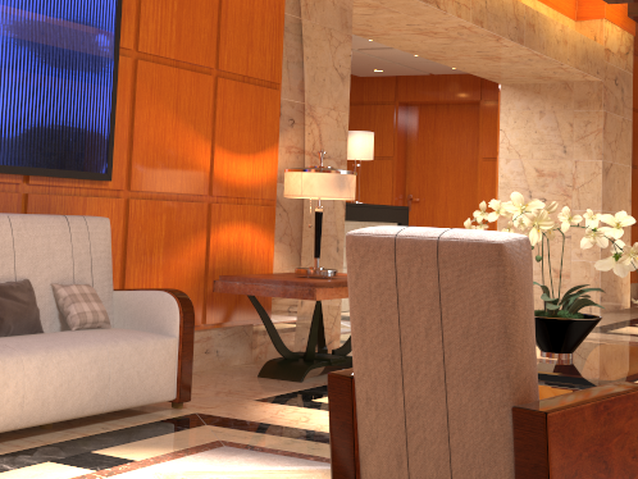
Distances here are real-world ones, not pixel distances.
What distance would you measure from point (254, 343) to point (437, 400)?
4986mm

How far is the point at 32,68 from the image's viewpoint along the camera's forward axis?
566 centimetres

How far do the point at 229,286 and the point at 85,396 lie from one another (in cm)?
188

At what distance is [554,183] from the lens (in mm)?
13732

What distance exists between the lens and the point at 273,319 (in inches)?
312

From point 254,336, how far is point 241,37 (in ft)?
6.56

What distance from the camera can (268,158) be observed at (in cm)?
770

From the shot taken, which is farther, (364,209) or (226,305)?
(364,209)

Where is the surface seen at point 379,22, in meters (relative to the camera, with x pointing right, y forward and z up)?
(0.54, 9.97, 1.93)

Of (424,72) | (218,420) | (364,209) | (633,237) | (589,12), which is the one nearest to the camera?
(218,420)

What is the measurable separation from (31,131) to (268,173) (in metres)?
2.30

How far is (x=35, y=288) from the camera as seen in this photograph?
5.41 meters

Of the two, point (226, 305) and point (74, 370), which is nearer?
point (74, 370)

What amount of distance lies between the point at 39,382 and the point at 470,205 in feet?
38.5

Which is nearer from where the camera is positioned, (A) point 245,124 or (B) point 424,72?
(A) point 245,124

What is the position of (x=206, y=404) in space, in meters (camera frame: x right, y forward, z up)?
(-0.58, 5.99, -0.84)

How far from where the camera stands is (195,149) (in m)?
6.97

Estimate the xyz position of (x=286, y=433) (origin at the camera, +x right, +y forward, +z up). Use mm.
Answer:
(-148, 5286, -870)

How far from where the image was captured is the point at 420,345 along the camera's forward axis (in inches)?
112

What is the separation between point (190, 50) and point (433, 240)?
14.4 ft

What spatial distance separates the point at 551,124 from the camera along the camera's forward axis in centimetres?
1374

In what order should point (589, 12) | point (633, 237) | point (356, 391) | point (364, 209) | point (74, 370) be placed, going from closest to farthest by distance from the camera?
point (356, 391)
point (74, 370)
point (364, 209)
point (589, 12)
point (633, 237)

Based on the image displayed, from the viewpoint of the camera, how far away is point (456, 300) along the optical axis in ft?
8.95
